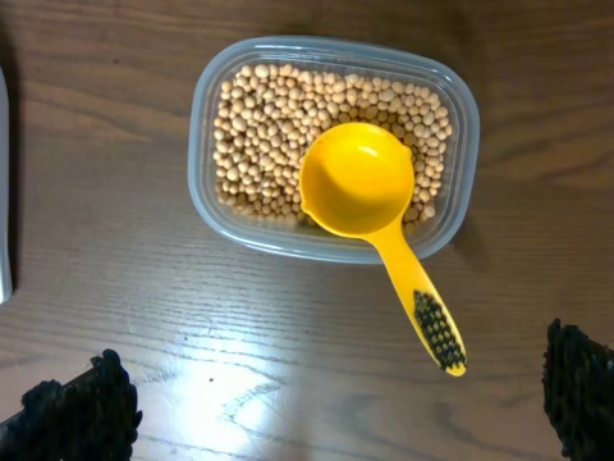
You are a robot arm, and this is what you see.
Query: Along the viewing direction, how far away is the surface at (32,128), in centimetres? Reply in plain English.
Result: The z-distance from the camera to the surface at (32,128) is 30.9 centimetres.
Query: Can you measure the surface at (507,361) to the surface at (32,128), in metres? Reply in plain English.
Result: The surface at (32,128) lies at a distance from the surface at (507,361) of about 0.401 metres.
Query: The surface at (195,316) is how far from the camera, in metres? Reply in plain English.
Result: The depth of the surface at (195,316) is 0.327 metres.
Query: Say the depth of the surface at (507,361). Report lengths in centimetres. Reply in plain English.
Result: The surface at (507,361) is at a depth of 32.0 centimetres.
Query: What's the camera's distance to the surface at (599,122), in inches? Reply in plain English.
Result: Measured from the camera, the surface at (599,122) is 11.4 inches away.
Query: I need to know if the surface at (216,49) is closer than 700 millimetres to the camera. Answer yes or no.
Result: yes
